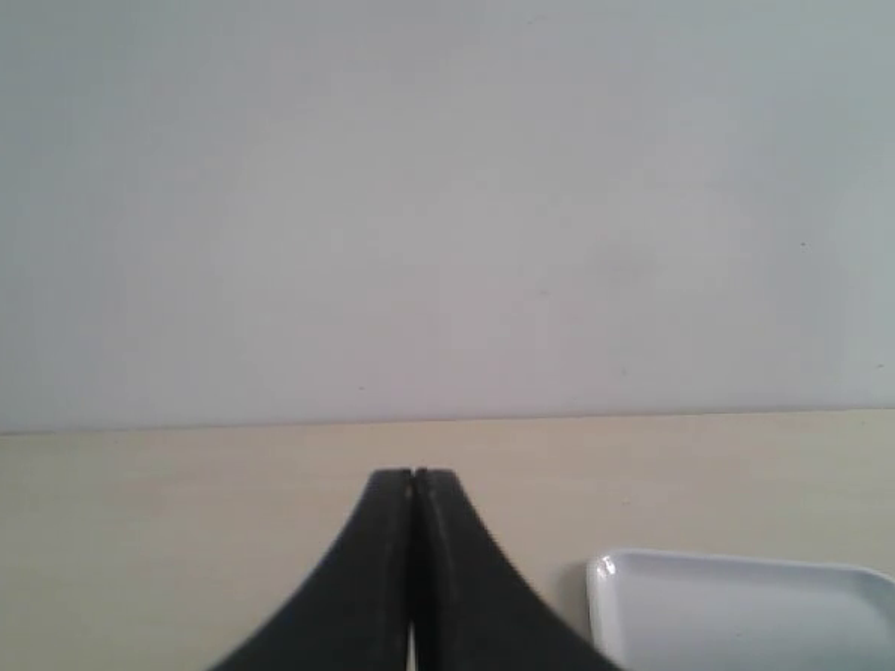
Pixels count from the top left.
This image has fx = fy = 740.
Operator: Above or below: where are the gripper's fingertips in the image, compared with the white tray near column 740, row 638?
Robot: above
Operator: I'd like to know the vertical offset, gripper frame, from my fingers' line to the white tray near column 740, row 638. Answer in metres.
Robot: down 0.245 meters
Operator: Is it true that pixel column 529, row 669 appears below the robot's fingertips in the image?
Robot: yes
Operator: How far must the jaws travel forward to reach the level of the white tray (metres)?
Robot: around 0.238 meters
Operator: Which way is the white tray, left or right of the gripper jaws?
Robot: right
